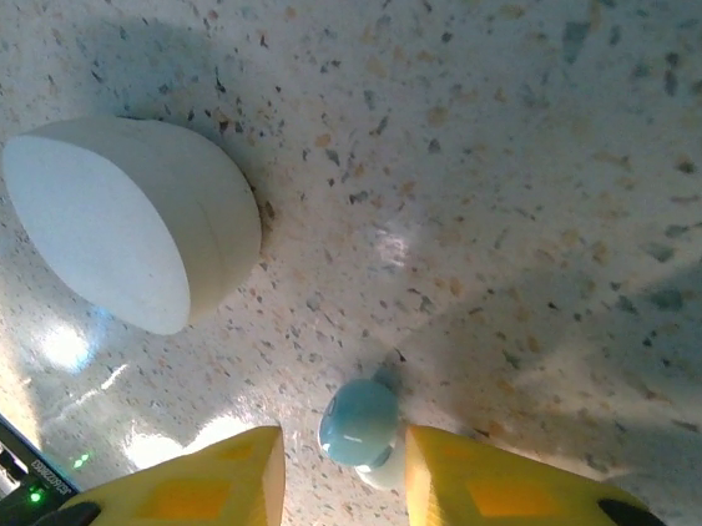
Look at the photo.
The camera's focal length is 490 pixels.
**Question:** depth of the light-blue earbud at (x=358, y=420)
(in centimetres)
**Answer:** The depth is 9.5 cm.

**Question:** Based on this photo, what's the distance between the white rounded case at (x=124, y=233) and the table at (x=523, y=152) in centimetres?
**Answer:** Straight line: 6.8 cm.

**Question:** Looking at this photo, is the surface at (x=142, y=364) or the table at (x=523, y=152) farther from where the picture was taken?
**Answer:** Looks like the surface at (x=142, y=364).

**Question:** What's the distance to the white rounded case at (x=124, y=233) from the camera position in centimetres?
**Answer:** Close to 8.7 cm.

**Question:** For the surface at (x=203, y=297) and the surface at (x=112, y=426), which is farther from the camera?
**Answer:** The farther one is the surface at (x=112, y=426).

